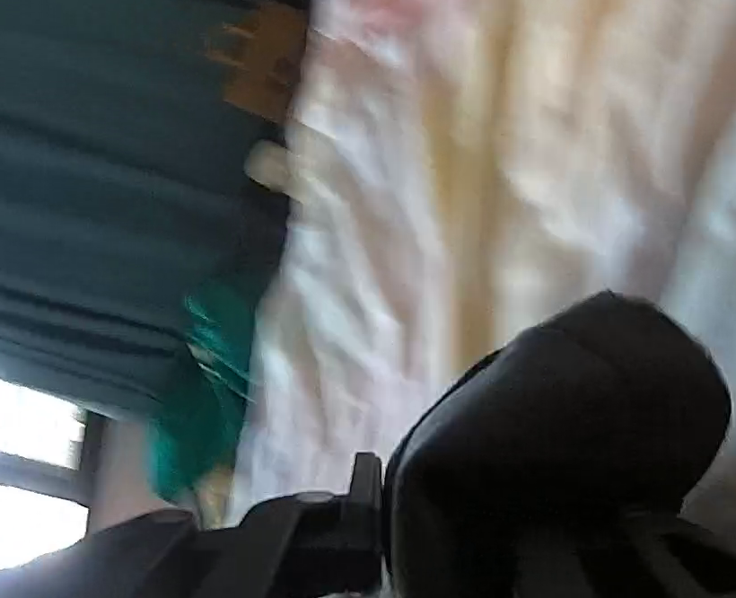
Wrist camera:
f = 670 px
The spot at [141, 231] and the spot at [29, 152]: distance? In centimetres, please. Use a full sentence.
The spot at [141, 231] and the spot at [29, 152] are 36.3 cm apart.
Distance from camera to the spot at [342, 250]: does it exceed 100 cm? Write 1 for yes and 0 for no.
0
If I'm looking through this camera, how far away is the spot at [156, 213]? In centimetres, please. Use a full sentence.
The camera is separated from the spot at [156, 213] by 160.0 cm.
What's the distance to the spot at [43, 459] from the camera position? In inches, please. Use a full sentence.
Along the camera's viewing axis, the spot at [43, 459] is 68.9 in out.
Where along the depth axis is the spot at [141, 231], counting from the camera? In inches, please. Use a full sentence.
The distance from the camera to the spot at [141, 231] is 62.7 in.
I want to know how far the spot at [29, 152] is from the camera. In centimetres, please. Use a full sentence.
The camera sees the spot at [29, 152] at a depth of 150.7 cm.
